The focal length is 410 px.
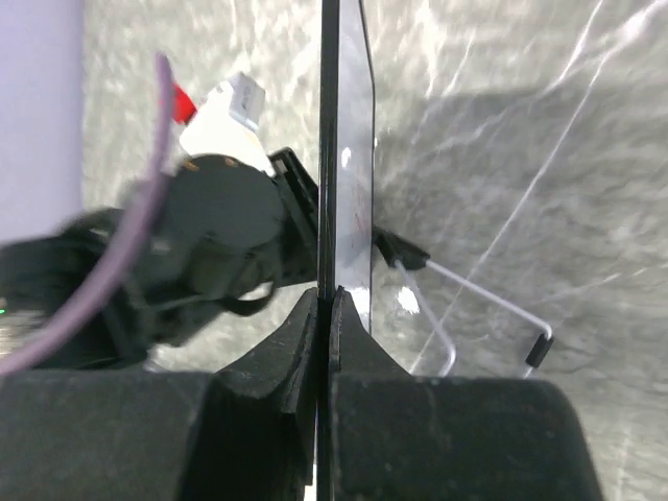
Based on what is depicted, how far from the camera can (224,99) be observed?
0.899 feet

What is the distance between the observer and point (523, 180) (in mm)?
316

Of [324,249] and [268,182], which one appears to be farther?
[268,182]

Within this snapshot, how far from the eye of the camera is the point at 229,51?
47.3 cm

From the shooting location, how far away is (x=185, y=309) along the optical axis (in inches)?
8.63

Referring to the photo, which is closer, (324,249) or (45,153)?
(324,249)

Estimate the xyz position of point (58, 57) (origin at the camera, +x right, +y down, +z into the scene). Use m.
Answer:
(-0.451, -0.303, 0.645)

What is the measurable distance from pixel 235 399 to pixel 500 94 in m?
0.336

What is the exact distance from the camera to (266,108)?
1.476 feet

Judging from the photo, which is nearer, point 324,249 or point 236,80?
point 324,249

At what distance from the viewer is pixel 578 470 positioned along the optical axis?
1.16 inches

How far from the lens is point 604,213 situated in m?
0.289

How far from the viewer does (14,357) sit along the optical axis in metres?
0.169

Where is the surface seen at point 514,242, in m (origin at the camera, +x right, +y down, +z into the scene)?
(0.136, -0.005, 0.324)

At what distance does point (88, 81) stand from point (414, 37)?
55.8 centimetres

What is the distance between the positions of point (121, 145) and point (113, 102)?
0.068 metres

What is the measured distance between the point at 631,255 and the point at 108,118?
68.9cm

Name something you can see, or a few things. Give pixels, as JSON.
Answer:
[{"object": "wire stand", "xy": [488, 299]}]
